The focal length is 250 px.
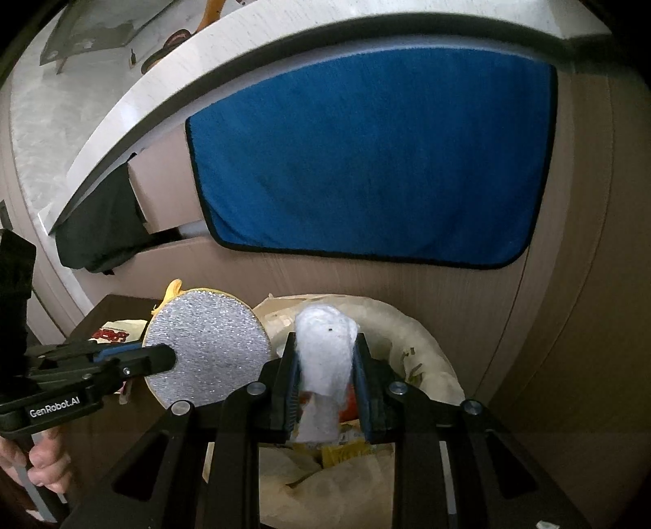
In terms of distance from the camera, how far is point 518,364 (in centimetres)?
29.1

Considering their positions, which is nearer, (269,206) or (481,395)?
(269,206)

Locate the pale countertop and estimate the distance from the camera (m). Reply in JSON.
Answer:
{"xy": [170, 94], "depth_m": 0.169}

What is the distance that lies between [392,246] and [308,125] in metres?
0.140

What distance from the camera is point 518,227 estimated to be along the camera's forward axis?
7.36 inches

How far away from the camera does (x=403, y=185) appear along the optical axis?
0.663 feet

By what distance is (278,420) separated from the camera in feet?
0.219

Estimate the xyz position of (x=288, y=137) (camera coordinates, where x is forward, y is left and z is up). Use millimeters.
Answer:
(200, 32, 125)

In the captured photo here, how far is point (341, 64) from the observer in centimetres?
15.1

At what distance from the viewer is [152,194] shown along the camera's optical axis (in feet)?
0.935

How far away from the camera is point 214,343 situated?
15.8 centimetres

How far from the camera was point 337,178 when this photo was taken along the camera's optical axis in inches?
8.43

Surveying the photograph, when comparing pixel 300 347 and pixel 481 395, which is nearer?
pixel 300 347

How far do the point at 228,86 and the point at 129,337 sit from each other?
1.346 ft

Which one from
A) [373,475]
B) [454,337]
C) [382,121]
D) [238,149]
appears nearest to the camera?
[373,475]

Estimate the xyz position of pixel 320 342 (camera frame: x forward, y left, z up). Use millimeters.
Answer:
(105, 2, -29)

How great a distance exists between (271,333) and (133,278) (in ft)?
1.343

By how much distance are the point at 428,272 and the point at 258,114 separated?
0.775 feet
